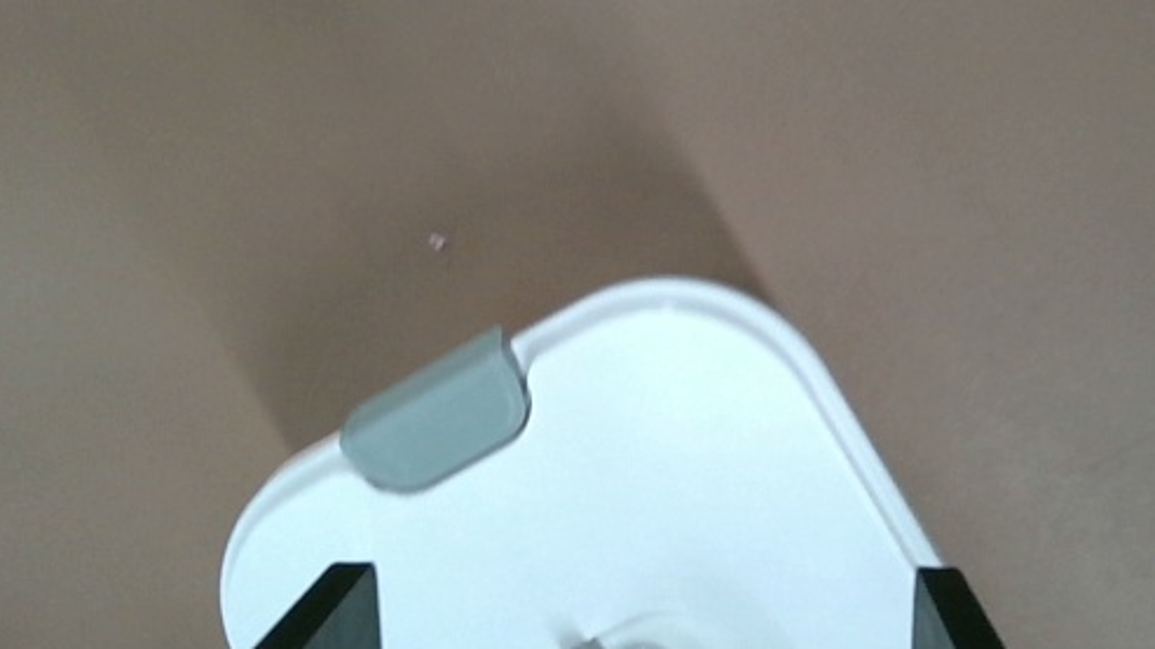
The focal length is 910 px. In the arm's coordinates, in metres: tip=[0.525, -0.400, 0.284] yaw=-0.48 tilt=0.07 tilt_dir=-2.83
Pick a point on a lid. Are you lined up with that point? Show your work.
Lid: pixel (652, 451)
Where the gripper would land: (692, 407)
Offset right in the picture ≈ -0.014 m
Offset up in the picture ≈ -0.015 m
Picture right, in the arm's axes = (cos(yaw), sin(yaw)) = (cos(-0.48), sin(-0.48)) = (0.887, -0.462)
Picture up, in the arm's axes = (-sin(yaw), cos(yaw)) = (0.462, 0.887)
Move = offset right · picture right + offset up · picture up = -0.014 · (0.887, -0.462) + (-0.015) · (0.462, 0.887) = (-0.019, -0.007) m
New position = tip + move = (0.525, -0.400) + (-0.019, -0.007) = (0.506, -0.407) m
Length of the move = √((-0.019)² + (-0.007)²) = 0.02025 m
Lined up (within 0.02 m)? 0.02025 ≥ 0.02, so no
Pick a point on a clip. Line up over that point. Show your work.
Clip: pixel (434, 411)
Where the gripper would land: (692, 407)
Offset right in the picture ≈ -0.083 m
Offset up in the picture ≈ 0.002 m
Picture right, in the arm's axes = (cos(yaw), sin(yaw)) = (cos(-0.48), sin(-0.48)) = (0.887, -0.462)
Picture up, in the arm's axes = (-sin(yaw), cos(yaw)) = (0.462, 0.887)
Move = offset right · picture right + offset up · picture up = -0.083 · (0.887, -0.462) + 0.002 · (0.462, 0.887) = (-0.073, 0.040) m
New position = tip + move = (0.525, -0.400) + (-0.073, 0.040) = (0.452, -0.360) m
Length of the move = √((-0.073)² + 0.040²) = 0.083 m
Lined up before moving (within 0.02 m)? 0.083 ≥ 0.02, so no
